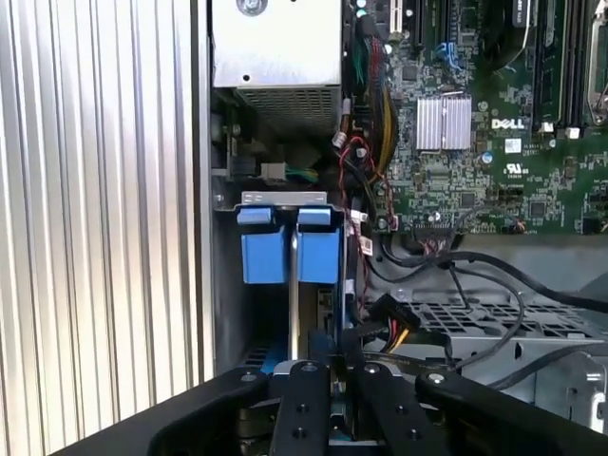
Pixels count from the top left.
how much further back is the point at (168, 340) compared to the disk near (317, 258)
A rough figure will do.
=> 7 inches
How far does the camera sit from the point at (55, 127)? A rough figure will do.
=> 14 inches
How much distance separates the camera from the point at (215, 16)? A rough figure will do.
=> 7 inches
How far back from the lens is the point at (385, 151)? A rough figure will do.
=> 10 inches
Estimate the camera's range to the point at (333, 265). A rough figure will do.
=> 8 inches
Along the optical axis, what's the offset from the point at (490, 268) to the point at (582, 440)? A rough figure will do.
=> -10 inches
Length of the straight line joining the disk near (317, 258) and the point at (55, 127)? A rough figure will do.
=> 13 inches
